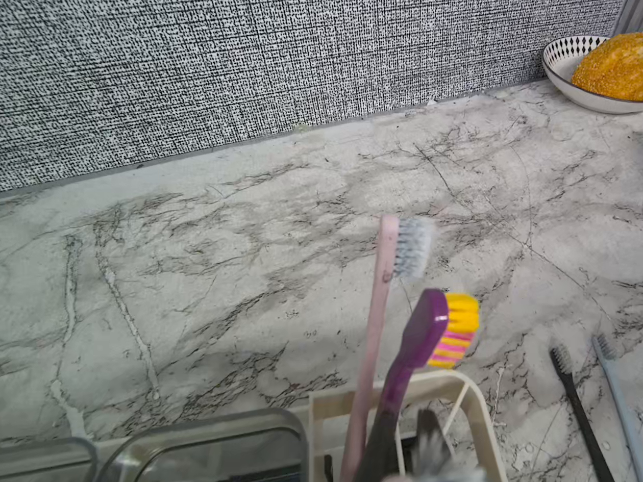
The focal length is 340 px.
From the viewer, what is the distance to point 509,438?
0.212 metres

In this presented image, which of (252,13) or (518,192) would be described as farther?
(252,13)

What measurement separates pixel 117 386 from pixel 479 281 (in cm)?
29.2

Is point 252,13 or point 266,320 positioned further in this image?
point 252,13

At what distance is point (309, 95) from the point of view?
0.481 metres

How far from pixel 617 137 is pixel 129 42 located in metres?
0.593

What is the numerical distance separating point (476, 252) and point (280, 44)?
336 mm

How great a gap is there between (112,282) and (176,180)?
12.8cm

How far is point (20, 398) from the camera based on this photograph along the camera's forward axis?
30.0 centimetres

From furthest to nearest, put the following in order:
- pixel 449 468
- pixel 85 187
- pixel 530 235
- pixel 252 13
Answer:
pixel 85 187 > pixel 252 13 > pixel 530 235 > pixel 449 468

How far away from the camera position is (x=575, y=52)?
48.2 cm

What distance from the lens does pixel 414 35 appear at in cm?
45.5

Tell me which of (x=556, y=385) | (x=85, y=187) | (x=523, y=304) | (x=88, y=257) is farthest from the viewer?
(x=85, y=187)

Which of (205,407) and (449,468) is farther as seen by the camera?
(205,407)

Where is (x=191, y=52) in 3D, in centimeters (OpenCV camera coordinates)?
(-14.3, -20.3, 43.2)

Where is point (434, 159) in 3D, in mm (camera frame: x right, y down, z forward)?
(138, -93, 395)

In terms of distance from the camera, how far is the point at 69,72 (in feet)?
1.410

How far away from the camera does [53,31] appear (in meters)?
0.404

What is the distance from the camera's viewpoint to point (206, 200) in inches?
15.98

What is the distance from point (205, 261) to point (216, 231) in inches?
1.37

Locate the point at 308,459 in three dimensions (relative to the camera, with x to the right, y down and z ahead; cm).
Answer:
(-0.3, 7.5, 13.2)

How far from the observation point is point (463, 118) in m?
0.441

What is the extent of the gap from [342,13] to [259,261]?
308mm
